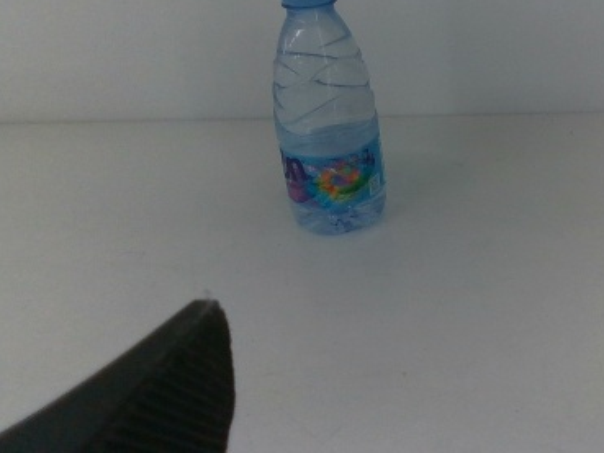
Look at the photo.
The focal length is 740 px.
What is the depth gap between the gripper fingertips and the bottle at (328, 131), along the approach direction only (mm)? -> approximately 329 mm
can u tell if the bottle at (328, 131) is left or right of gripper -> left
